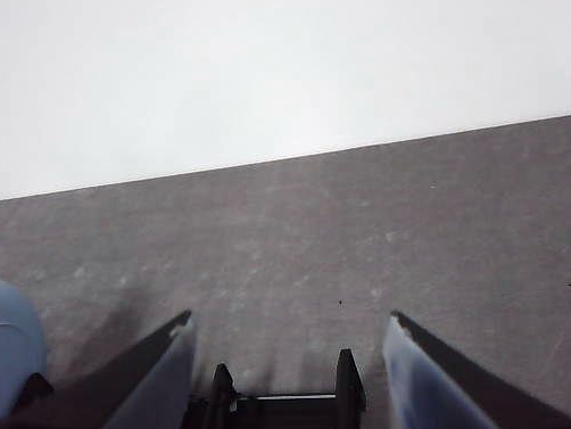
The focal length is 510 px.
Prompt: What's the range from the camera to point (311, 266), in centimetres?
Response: 59.6

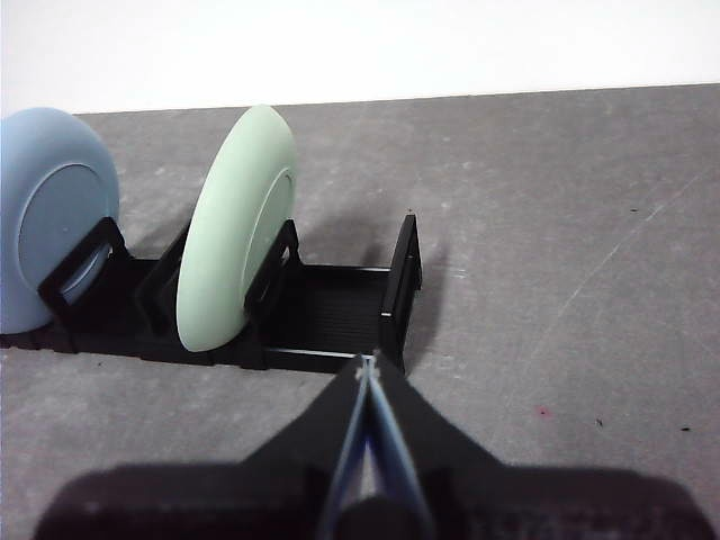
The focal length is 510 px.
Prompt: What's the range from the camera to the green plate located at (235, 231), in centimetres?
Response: 32.0

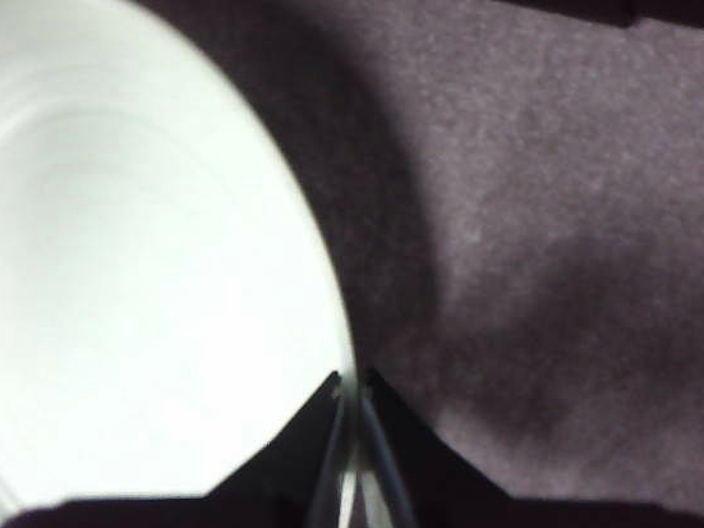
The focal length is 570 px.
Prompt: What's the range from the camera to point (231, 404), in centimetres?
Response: 15.9

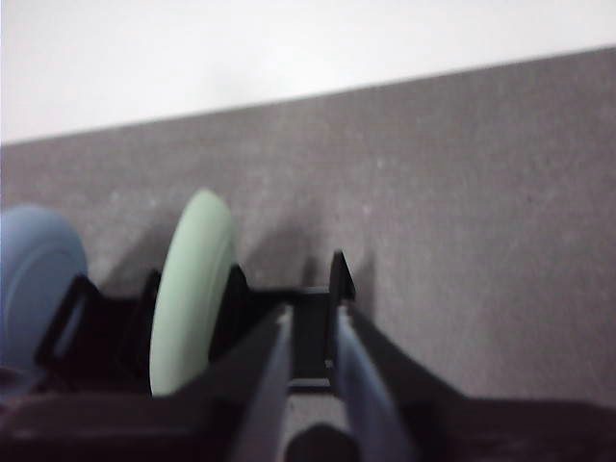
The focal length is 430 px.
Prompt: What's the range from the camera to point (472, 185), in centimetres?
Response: 53.1

